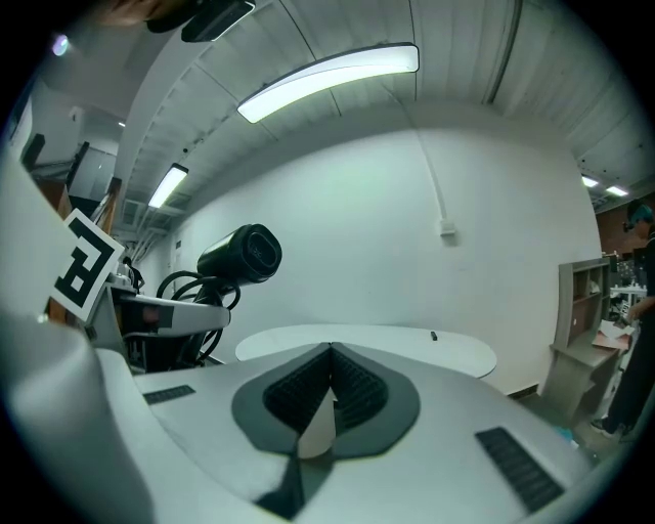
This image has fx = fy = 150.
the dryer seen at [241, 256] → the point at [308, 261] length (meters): 1.001
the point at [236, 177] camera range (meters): 1.577
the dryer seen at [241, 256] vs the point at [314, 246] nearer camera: dryer seen at [241, 256]
